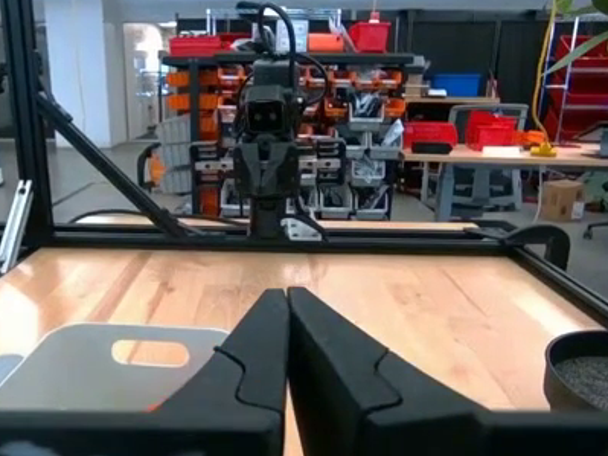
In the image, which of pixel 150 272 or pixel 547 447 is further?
pixel 150 272

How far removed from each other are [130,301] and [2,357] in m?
0.17

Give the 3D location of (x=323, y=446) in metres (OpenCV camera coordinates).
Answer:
(0.003, 0.033, 0.076)

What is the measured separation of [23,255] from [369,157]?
1.67 m

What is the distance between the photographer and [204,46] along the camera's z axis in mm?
2346

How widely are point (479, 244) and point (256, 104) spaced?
40.7 centimetres

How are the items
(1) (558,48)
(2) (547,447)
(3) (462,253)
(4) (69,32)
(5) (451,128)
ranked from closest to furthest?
(2) (547,447)
(3) (462,253)
(5) (451,128)
(1) (558,48)
(4) (69,32)

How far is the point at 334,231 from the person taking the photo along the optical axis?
798mm

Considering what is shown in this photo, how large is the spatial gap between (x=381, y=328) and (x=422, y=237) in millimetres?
300

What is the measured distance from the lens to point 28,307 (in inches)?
20.63

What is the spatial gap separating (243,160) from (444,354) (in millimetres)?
285

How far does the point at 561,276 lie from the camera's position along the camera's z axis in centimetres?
65.7

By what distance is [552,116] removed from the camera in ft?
12.56

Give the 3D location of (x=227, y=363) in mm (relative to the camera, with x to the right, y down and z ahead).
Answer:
(-11, 19, 69)

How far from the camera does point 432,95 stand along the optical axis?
359.8 cm

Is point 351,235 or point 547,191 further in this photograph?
point 547,191

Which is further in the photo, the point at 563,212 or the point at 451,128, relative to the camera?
the point at 563,212

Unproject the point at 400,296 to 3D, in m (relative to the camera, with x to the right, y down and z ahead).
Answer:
(0.112, 0.082, 0.613)

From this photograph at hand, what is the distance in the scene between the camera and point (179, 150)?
2633mm

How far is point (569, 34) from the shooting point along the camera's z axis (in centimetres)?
378.0

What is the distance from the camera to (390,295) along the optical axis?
61.6 cm

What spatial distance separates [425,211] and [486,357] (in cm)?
292.6

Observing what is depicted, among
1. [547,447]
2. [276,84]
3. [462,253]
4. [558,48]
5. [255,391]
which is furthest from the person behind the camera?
[558,48]
